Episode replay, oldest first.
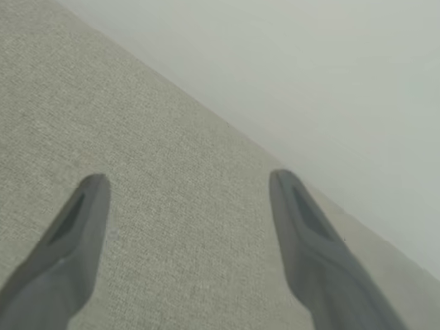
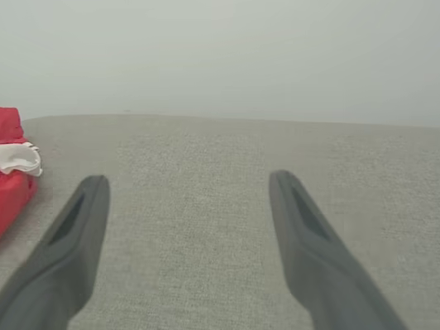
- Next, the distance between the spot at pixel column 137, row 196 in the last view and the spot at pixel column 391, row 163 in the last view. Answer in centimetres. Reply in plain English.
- Estimated: 23.4 cm.
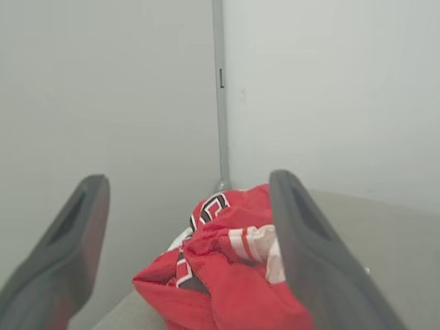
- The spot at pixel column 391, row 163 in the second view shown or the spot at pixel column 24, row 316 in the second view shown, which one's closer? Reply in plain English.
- It's the spot at pixel column 24, row 316 in the second view shown.
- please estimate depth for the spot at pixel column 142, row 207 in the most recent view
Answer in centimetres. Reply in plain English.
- Approximately 64.2 cm.
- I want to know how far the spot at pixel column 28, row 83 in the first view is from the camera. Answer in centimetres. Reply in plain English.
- Estimated at 28.5 cm.
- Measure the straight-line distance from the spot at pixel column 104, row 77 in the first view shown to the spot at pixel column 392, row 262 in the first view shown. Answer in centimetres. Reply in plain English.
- It's about 39.8 cm.
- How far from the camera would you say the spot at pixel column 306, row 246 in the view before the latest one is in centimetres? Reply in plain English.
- It's roughly 8.0 cm from the lens.
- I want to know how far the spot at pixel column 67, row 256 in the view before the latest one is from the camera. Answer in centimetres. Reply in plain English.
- The spot at pixel column 67, row 256 in the view before the latest one sits about 7.9 cm away.
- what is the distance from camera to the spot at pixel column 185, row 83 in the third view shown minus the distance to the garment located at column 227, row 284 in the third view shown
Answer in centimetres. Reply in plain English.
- About 38.2 cm further away.
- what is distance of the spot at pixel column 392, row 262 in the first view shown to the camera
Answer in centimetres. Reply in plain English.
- About 50.3 cm from the camera.
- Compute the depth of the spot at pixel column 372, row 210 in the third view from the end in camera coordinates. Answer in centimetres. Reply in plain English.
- Looks like 74.3 cm.
